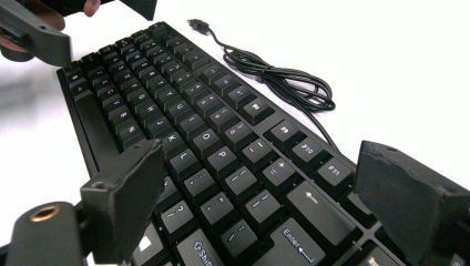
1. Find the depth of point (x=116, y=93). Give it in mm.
Approximately 202 mm.
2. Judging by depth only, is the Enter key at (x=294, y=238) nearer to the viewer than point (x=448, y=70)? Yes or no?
yes
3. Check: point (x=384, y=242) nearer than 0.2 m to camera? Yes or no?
yes
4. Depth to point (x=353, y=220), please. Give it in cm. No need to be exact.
Depth: 11 cm.
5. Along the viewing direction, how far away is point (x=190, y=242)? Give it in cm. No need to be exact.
Roughly 12 cm.
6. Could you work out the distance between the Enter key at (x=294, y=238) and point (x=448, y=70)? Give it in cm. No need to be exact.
They're about 20 cm apart.
